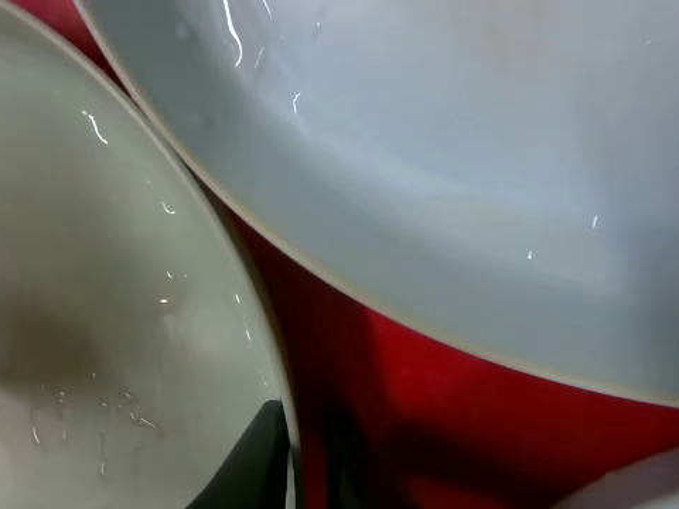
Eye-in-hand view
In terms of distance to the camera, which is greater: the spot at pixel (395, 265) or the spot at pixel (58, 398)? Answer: the spot at pixel (58, 398)
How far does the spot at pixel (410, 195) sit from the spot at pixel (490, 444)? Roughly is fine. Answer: about 5 cm
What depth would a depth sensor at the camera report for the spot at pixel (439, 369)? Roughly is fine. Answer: about 9 cm
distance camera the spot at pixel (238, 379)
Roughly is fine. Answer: about 10 cm
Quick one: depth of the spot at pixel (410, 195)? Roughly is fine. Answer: about 8 cm
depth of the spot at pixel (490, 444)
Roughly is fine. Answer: about 9 cm
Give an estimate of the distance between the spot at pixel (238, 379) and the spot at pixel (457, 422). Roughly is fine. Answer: about 4 cm
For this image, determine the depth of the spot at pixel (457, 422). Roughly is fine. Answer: about 9 cm
